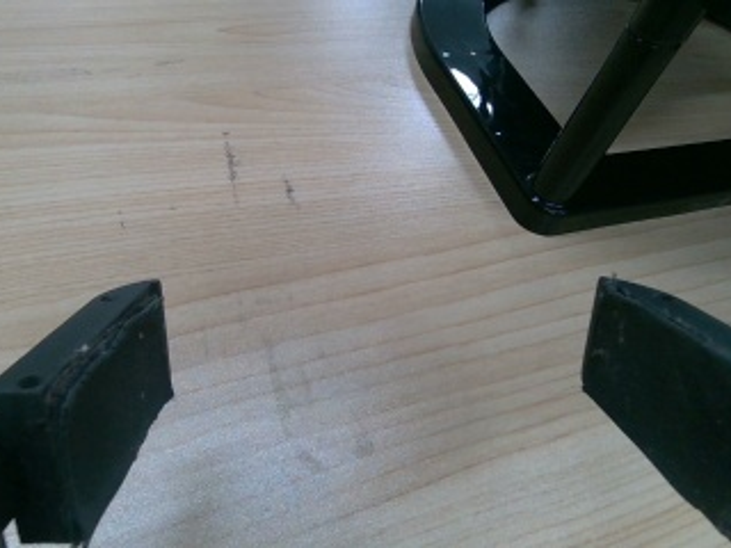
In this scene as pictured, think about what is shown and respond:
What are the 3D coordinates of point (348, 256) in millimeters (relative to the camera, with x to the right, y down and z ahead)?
(-7, -6, 185)

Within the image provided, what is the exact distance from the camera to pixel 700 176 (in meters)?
0.227

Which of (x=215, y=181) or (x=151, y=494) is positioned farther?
(x=215, y=181)

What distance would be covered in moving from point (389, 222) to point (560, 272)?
0.224 ft

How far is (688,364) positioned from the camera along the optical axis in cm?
7.7

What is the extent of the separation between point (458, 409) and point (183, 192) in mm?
129

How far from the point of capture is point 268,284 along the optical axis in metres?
0.172

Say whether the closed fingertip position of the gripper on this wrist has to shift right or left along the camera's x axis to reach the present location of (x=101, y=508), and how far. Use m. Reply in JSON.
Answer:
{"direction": "left", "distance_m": 0.038}

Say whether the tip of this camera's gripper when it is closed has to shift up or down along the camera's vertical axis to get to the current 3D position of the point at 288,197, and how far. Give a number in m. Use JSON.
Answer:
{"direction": "up", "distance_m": 0.038}

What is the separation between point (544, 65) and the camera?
28.2 cm

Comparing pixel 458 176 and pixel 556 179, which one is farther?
pixel 458 176

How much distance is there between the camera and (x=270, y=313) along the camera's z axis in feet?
0.543

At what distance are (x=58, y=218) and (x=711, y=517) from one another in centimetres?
19.8

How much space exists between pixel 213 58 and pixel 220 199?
0.098 m

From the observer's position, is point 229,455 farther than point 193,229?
No

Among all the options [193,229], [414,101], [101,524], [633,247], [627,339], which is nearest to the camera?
[627,339]

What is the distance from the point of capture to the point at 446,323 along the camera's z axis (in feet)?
0.575

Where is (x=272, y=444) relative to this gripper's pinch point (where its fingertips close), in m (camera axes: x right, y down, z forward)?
(-0.026, 0.042, 0.027)

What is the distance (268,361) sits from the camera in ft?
0.510

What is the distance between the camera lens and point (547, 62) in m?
0.283

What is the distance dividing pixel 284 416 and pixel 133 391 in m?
0.073

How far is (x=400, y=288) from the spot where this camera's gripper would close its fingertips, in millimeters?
68

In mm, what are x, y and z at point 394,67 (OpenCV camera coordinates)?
(14, -108, 262)

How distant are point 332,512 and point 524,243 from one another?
0.414 ft

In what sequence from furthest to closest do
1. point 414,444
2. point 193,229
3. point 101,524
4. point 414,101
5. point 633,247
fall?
point 414,101
point 633,247
point 193,229
point 414,444
point 101,524

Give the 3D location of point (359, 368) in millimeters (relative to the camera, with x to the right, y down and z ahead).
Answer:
(-2, 30, 159)

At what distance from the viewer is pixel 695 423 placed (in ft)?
0.250
